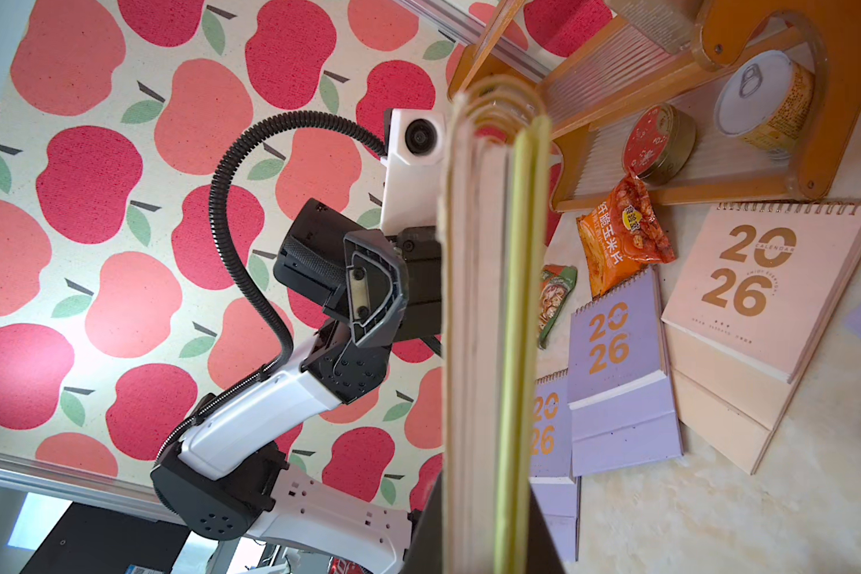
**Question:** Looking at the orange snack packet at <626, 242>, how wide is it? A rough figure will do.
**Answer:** 11 centimeters.

